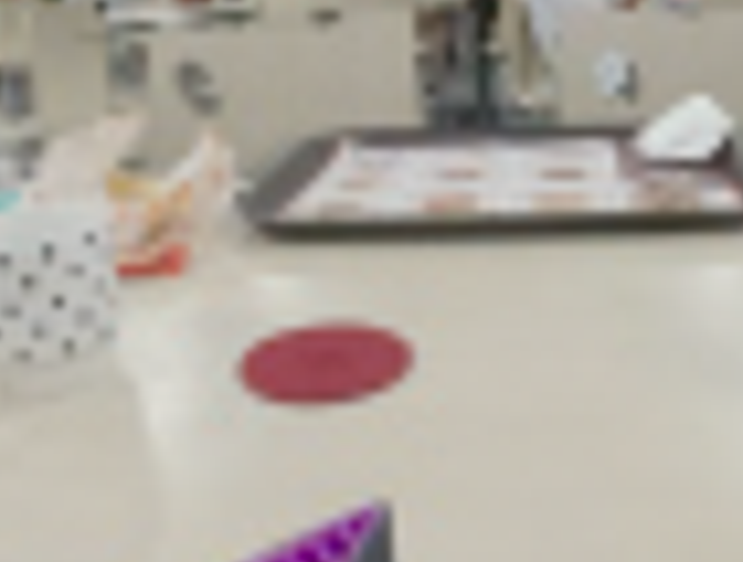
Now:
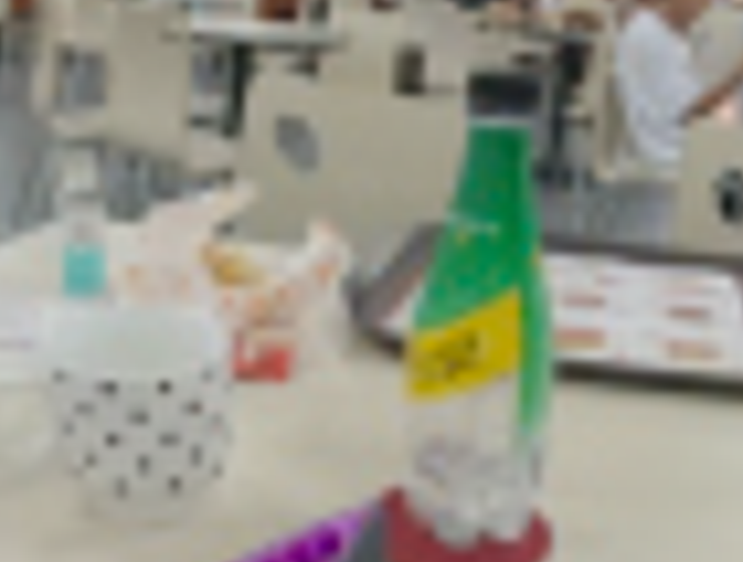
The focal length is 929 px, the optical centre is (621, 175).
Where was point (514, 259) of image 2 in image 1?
moved
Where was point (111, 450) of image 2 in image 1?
[10, 322]
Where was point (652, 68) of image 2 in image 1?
out of view
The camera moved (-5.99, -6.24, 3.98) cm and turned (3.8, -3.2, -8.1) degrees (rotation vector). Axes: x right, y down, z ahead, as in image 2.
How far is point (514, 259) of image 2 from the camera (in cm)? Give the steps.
Same point in image 1: it moved, so can't triangulate
Depth by eye ≈ 35.2 cm
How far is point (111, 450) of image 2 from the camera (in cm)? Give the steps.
Same point in image 1: (10, 322)
Lens distortion: too large to triangulate
Depth by eye ≈ 33.4 cm
